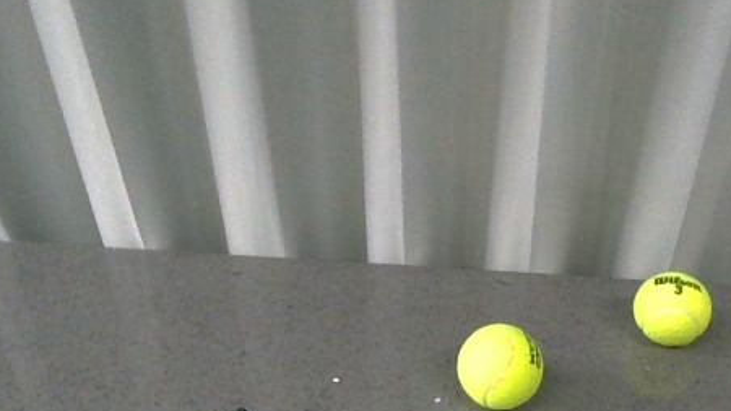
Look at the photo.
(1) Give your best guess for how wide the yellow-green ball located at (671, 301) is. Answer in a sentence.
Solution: From the image, the width of the yellow-green ball located at (671, 301) is estimated at 6.8 centimetres.
